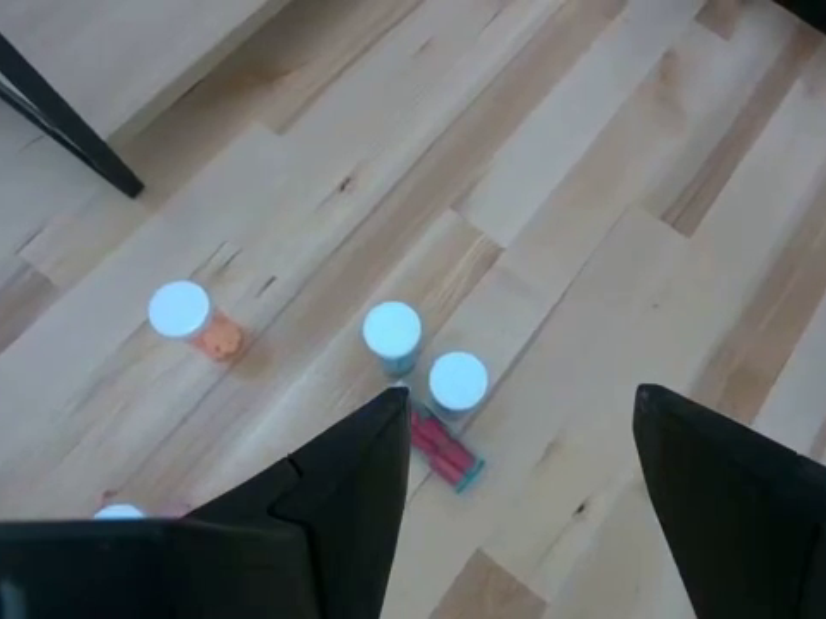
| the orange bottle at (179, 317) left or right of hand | left |
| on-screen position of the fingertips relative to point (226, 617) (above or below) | above |
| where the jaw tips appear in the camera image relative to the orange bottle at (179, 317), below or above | below |
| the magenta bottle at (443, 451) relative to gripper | 2.6 cm left, then 11.1 cm down, then 15.3 cm forward |
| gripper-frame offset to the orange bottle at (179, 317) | 14.2 cm left, then 3.0 cm down, then 13.6 cm forward |
